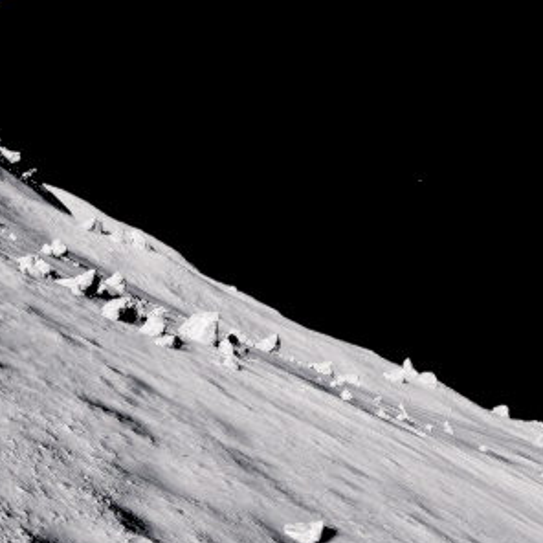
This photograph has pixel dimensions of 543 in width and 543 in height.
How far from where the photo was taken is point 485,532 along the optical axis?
1128cm

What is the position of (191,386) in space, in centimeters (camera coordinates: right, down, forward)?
(-164, 244, 1266)

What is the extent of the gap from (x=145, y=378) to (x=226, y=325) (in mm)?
66511

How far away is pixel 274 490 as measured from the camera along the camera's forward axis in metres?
8.20

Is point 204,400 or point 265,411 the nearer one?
point 204,400

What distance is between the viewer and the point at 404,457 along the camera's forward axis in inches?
592

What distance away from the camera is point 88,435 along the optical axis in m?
7.16

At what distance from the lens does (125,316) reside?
747 inches

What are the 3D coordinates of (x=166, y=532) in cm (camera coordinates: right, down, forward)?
(-95, 241, 554)

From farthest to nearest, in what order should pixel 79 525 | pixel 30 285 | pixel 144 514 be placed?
pixel 30 285, pixel 144 514, pixel 79 525

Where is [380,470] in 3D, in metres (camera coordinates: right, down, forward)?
(2.38, 4.27, 12.52)

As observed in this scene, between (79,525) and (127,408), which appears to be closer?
(79,525)

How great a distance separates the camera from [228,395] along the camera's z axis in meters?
13.4

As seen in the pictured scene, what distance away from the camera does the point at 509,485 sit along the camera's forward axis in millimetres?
17678

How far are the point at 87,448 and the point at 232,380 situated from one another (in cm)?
887

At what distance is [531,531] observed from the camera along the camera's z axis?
1326 cm

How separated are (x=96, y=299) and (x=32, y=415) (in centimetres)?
1390

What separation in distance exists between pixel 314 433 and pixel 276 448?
2.87 metres

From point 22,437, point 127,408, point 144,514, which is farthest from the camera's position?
point 127,408

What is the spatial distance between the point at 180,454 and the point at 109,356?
15.0ft

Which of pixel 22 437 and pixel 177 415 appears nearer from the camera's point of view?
pixel 22 437

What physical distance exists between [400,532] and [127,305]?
40.9 ft

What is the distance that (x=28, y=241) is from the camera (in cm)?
4338
